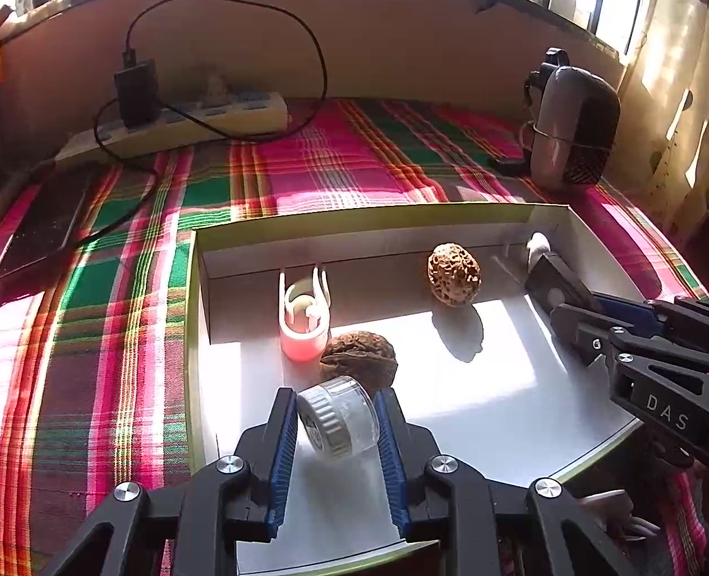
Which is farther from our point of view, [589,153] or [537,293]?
[589,153]

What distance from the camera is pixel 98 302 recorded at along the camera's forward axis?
0.516ft

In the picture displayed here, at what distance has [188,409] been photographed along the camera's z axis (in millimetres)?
93

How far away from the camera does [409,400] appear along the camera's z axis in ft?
0.463

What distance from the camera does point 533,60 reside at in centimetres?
42.6

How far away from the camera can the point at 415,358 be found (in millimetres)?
156

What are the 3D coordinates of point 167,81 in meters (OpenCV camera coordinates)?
(-0.229, -0.268, 0.334)

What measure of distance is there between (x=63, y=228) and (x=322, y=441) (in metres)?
0.232

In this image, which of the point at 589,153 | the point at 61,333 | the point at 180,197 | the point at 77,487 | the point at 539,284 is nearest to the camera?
the point at 77,487

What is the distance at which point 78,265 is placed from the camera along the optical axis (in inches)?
6.89

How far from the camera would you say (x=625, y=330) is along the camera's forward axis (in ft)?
0.396

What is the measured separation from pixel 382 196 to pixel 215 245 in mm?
134

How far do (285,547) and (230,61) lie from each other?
1.545 ft

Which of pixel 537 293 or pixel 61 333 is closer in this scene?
pixel 61 333

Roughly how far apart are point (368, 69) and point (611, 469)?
0.494 meters

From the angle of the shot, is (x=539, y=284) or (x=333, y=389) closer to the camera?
(x=333, y=389)

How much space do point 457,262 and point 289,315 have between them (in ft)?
0.270

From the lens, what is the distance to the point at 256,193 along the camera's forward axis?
0.236 metres

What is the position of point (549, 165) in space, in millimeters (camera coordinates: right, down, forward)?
(188, -120, 280)

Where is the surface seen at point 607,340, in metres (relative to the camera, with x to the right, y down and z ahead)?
(0.121, 0.022, 0.131)

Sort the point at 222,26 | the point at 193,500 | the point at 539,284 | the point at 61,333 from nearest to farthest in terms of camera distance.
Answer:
1. the point at 193,500
2. the point at 61,333
3. the point at 539,284
4. the point at 222,26

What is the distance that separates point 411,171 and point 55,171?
367 mm

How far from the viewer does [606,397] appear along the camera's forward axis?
0.149 meters
